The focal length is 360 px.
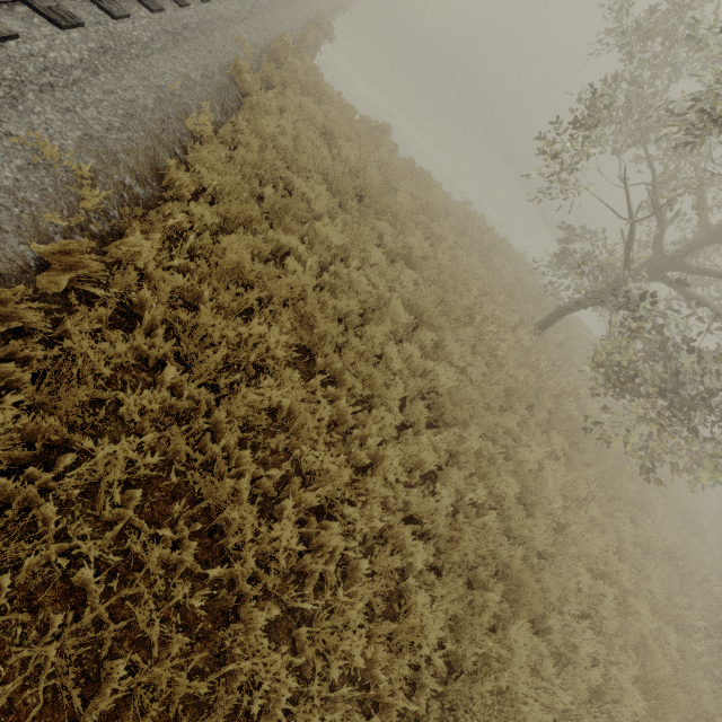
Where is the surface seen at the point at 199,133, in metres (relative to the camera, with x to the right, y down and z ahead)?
(-2.86, -4.02, 6.38)

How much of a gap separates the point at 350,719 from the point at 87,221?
575 centimetres

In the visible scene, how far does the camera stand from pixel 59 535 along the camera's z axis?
2.81 meters

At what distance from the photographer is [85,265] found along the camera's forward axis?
356cm

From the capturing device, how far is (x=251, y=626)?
3096mm

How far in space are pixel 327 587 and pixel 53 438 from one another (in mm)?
2712

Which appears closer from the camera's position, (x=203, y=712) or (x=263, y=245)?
(x=203, y=712)

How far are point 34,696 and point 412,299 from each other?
7.20 metres

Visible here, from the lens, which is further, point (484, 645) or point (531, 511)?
point (531, 511)

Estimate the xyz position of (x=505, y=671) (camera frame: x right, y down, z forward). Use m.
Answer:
(1.65, 3.54, 4.12)

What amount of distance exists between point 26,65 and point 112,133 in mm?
961

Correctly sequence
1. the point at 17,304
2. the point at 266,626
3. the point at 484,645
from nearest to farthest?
the point at 17,304, the point at 266,626, the point at 484,645

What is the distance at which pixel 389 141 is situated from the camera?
528 inches

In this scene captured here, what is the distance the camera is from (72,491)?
292cm

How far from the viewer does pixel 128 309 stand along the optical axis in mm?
4137

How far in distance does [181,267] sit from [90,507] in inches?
120

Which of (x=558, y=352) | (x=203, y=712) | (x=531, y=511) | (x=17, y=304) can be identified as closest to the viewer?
(x=203, y=712)

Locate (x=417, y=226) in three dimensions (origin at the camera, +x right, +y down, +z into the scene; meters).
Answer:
(1.76, -4.17, 11.16)

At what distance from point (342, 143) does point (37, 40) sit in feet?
23.3

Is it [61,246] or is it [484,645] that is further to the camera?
[484,645]

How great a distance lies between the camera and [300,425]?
4.48 meters

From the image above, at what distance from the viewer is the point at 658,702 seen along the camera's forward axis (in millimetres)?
5715

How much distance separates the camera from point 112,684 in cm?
243
